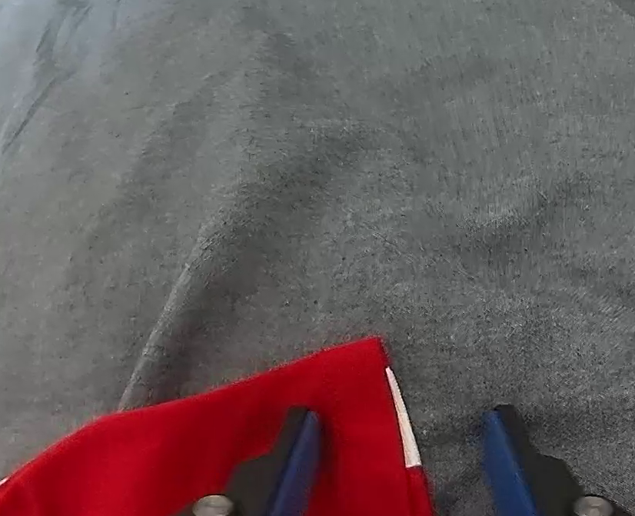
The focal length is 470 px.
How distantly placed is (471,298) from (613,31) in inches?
5.38

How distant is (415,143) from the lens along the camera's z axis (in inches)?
5.77

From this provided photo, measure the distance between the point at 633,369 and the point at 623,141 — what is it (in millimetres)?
76

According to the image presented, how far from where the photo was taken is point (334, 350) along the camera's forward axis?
11.8cm

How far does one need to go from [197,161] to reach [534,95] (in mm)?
122

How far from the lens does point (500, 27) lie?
0.548 ft

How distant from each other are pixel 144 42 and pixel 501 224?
0.770ft

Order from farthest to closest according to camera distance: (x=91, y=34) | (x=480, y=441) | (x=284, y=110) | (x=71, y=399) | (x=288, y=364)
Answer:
(x=91, y=34) > (x=284, y=110) > (x=71, y=399) > (x=288, y=364) > (x=480, y=441)

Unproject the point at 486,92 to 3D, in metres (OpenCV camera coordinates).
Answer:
(0.056, -0.058, 0.150)

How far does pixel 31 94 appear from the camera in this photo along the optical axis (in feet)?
0.919

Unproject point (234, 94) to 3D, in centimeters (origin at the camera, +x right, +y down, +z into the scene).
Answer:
(-3.6, -6.7, 18.6)

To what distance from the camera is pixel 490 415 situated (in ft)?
0.317

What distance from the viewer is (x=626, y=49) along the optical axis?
0.472 feet

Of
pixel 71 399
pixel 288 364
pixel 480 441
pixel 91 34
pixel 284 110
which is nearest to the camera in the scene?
pixel 480 441

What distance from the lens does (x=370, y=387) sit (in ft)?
0.359

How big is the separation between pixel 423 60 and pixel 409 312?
0.103m

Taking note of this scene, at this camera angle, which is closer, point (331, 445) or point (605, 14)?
point (331, 445)

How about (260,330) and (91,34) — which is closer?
(260,330)

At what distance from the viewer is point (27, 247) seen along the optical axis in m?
0.187

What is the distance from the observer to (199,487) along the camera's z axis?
10.3 centimetres

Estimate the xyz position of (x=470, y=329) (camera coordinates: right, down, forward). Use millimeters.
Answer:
(37, 17, 111)

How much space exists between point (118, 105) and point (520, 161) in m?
0.191

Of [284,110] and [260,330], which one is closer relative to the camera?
[260,330]
